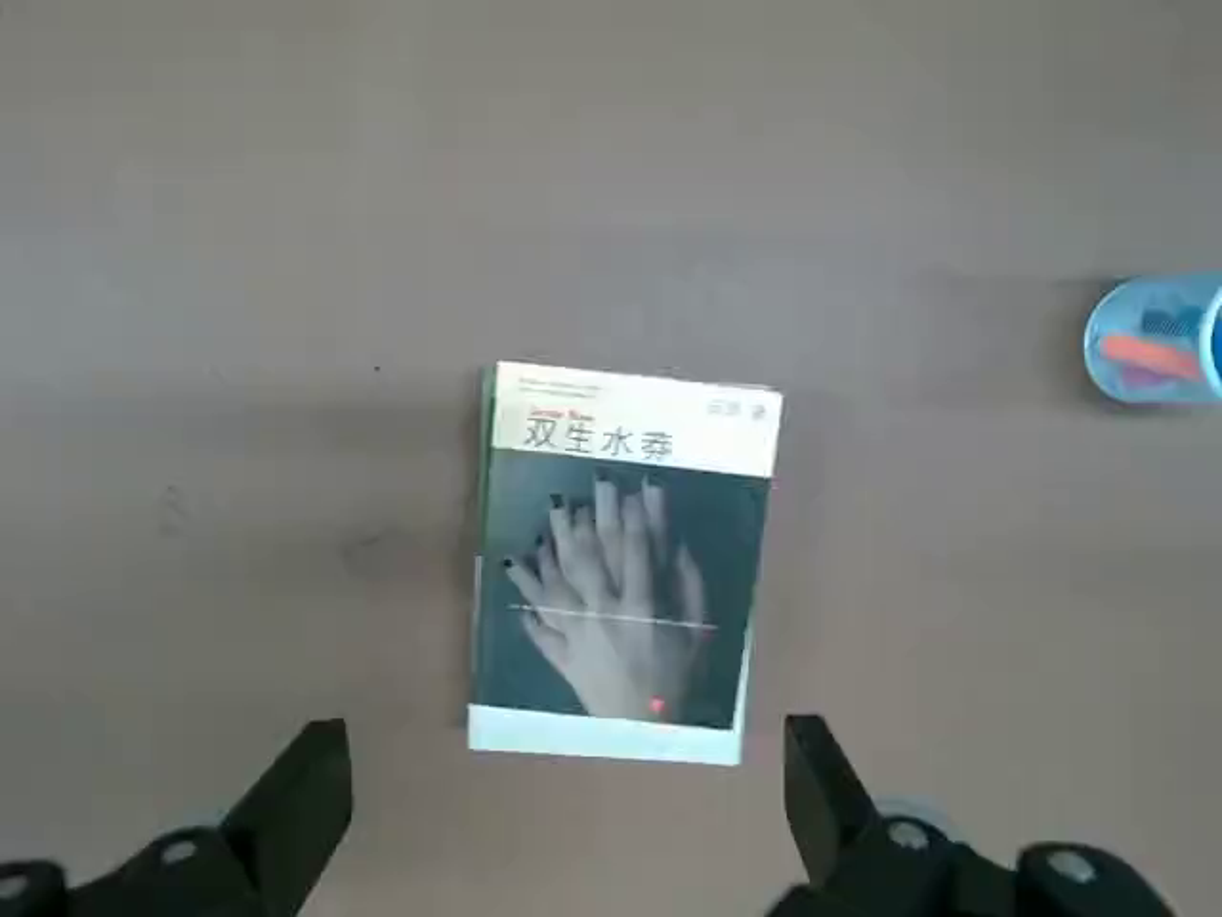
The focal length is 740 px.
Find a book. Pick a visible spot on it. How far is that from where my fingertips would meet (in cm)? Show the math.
Where the fingertips would meet: pixel (573, 721), depth ~ 15.6 cm
Book: pixel (625, 486), depth ~ 43.7 cm
Ahead = object depth - fingertip depth = 43.7 - 15.6 = 28.1 cm
Right of the fingertips ~ 1.5 cm
Down from the fingertips ~ -4.0 cm
Straight-line distance = sqrt(ahead**2 + right**2 + down**2) = sqrt(28.1**2 + 1.5**2 + (-4.0)**2) = 28.4 cm
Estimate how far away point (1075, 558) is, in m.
0.51
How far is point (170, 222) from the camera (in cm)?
45.6
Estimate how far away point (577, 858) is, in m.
0.52
